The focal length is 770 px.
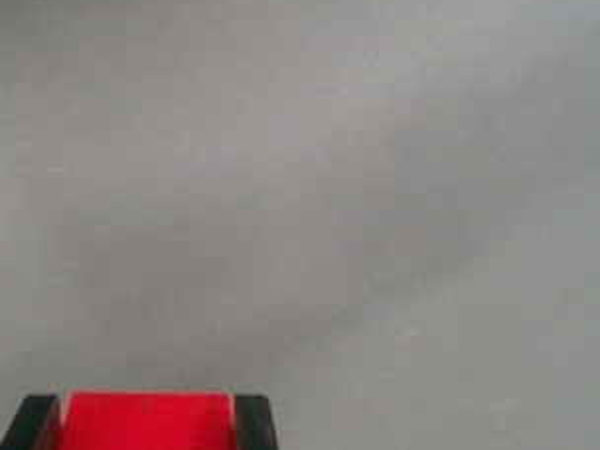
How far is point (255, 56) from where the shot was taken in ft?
0.83

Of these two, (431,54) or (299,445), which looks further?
(299,445)

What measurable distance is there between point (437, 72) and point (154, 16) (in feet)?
0.32

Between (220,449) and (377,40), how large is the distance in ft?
0.53

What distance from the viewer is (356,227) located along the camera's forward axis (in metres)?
0.28

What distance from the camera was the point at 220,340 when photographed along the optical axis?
0.910 feet

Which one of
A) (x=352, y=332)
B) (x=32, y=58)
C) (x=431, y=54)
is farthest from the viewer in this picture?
(x=352, y=332)

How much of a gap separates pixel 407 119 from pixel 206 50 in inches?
2.88

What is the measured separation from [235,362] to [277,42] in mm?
115

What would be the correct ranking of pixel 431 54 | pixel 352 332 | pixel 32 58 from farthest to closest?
pixel 352 332, pixel 431 54, pixel 32 58

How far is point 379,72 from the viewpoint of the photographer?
264mm

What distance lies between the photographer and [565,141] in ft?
0.92

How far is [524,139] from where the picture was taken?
279 mm

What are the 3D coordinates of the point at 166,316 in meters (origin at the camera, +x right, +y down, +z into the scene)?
(-0.048, 0.033, 0.272)

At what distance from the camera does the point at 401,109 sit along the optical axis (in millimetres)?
268

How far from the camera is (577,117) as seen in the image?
11.03 inches

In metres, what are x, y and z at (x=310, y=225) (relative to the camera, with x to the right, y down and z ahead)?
(0.003, 0.000, 0.273)

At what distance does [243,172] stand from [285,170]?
0.01 m

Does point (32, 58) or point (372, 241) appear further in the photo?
point (372, 241)

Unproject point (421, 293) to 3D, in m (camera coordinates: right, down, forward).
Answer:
(0.042, 0.024, 0.286)

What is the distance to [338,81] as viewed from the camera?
0.26 metres

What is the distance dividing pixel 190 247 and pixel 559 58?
5.60 inches
